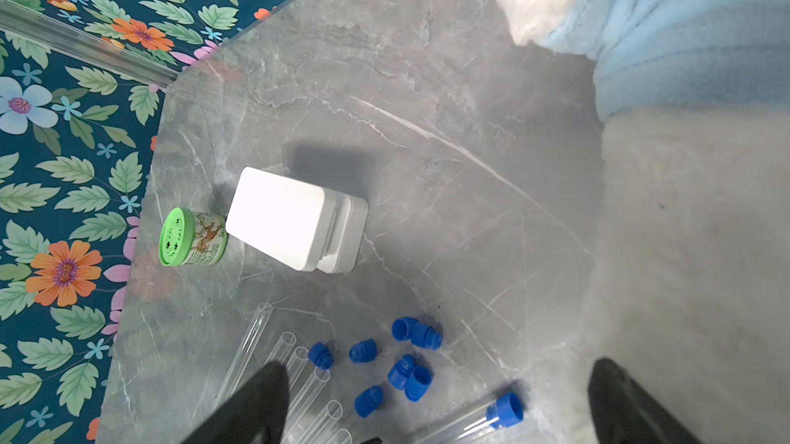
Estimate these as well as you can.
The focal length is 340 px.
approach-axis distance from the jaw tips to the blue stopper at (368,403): 10.3 cm
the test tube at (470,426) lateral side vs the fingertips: right
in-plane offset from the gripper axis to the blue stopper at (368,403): left by 4.9 cm / down by 17.0 cm
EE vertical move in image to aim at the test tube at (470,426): down
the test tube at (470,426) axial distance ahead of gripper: 7.5 cm
